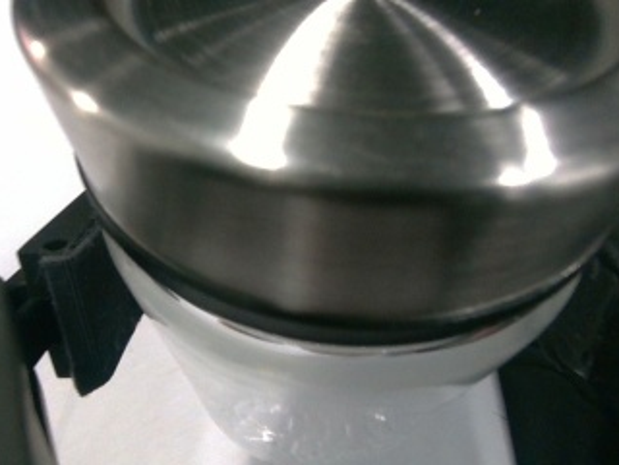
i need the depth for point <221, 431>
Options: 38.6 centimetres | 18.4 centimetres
18.4 centimetres
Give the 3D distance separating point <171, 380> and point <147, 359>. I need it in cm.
1.6 centimetres
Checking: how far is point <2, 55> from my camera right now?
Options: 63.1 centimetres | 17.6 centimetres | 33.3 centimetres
33.3 centimetres
